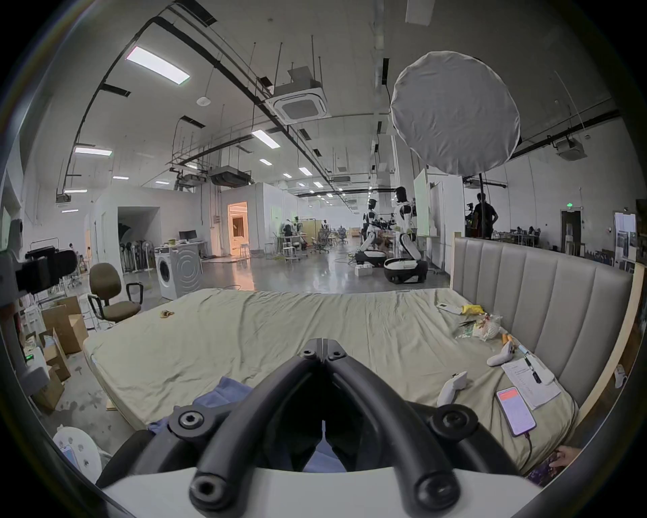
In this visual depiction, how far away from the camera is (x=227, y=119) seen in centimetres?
499.2

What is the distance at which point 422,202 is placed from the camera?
377.9 cm

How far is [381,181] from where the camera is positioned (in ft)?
23.748

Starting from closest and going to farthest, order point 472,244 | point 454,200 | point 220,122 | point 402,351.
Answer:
point 402,351
point 472,244
point 454,200
point 220,122

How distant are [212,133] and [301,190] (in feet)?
15.166

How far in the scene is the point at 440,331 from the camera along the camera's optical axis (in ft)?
2.121

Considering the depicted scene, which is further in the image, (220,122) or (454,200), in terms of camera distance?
(220,122)

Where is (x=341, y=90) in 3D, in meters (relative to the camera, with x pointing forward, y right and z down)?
(4.350, 0.549, -5.146)

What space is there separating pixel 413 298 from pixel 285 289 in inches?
97.93

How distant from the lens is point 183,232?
618.1 centimetres

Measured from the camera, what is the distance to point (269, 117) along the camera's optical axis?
11.536 ft

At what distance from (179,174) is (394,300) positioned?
8.548 metres

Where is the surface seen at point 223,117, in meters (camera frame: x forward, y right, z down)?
(4.844, -3.458, -4.911)

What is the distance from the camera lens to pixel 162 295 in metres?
2.432

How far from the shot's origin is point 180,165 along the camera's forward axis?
16.847 feet

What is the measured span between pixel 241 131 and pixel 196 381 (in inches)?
311.89

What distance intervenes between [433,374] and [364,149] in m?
8.799

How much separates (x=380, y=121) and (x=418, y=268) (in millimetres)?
5911

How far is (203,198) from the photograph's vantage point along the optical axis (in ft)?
22.777

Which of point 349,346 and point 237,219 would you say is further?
point 237,219

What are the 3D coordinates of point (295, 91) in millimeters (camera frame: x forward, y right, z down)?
(2408, -485, -2837)

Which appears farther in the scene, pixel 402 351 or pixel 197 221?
pixel 197 221

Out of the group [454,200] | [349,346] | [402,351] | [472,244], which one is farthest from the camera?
[454,200]
